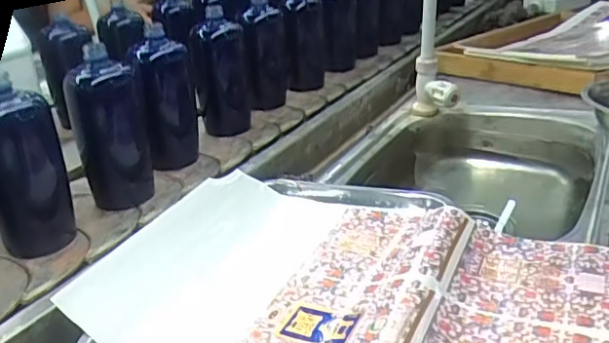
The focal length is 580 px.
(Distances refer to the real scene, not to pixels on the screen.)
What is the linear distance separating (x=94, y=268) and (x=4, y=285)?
8.5 cm

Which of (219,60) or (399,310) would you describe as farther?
(219,60)

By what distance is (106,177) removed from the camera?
2.293 feet

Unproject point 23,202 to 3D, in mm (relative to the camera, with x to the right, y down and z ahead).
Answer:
(-295, 32, 599)

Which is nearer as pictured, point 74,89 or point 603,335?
point 603,335

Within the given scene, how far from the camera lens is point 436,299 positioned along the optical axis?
487 mm

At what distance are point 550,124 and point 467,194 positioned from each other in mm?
175

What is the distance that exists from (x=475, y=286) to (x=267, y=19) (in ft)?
2.045

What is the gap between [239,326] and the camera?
0.504 m

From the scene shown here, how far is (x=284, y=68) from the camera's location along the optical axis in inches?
41.32

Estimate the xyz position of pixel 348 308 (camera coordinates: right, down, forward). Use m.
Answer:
(0.039, 0.121, 0.510)

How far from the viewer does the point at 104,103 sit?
0.665 meters

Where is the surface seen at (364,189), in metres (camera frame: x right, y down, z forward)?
(0.071, 0.021, 0.675)

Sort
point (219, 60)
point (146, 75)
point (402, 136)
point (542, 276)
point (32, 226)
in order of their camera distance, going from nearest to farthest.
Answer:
point (542, 276), point (32, 226), point (146, 75), point (219, 60), point (402, 136)

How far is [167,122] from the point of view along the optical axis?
31.14 inches

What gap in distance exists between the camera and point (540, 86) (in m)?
1.109

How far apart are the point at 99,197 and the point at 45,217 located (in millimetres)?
97

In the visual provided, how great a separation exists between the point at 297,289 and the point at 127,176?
29.0 cm

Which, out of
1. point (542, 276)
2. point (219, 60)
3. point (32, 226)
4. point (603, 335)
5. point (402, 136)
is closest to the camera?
point (603, 335)

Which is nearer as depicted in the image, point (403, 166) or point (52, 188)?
point (52, 188)

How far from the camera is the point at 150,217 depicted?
2.193 ft

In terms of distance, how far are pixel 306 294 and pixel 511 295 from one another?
0.594ft

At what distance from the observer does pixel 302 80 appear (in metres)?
1.118
